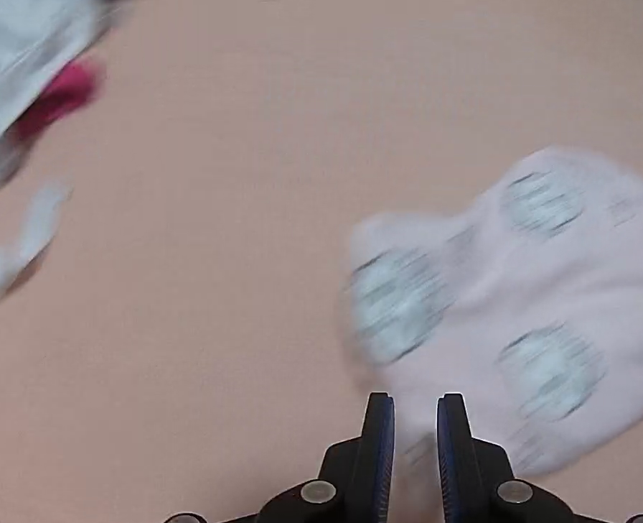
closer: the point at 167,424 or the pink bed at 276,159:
the point at 167,424
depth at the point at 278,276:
226 mm
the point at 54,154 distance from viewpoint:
246 mm
